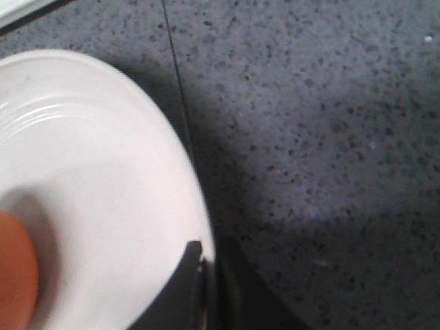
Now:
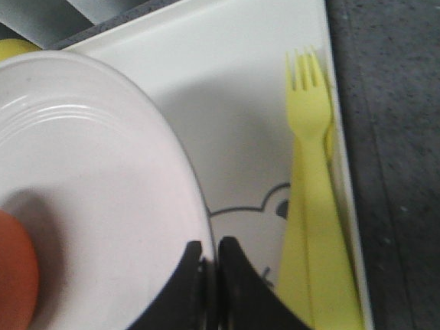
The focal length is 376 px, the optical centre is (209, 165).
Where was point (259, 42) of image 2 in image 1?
out of view
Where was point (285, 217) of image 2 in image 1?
out of view
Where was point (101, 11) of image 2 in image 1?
out of view
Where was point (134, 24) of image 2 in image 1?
out of view
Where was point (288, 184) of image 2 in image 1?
out of view
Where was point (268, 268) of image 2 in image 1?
out of view
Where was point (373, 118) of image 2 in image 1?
out of view
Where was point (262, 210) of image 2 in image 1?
out of view
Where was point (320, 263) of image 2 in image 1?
out of view
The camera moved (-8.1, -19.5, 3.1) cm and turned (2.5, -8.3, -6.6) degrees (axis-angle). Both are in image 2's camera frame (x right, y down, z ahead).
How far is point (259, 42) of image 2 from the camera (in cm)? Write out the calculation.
Same point in image 1: out of view, so can't triangulate
Depth by eye ≈ 25.9 cm
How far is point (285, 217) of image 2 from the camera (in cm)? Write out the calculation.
Same point in image 1: out of view, so can't triangulate
Depth by eye ≈ 21.2 cm
